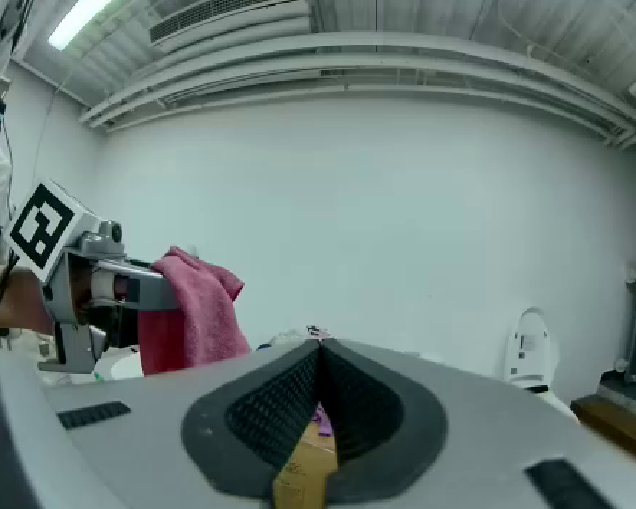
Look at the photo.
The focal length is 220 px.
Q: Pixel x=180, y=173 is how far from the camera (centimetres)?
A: Around 176.9 centimetres
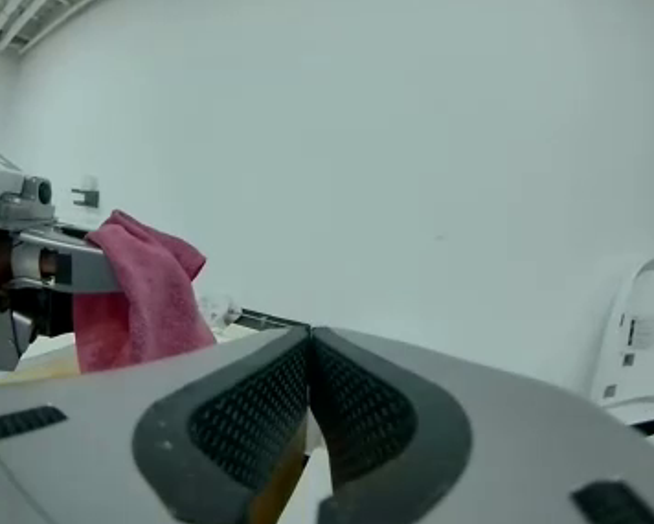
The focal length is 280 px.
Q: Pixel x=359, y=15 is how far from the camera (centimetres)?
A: Around 74.2 centimetres
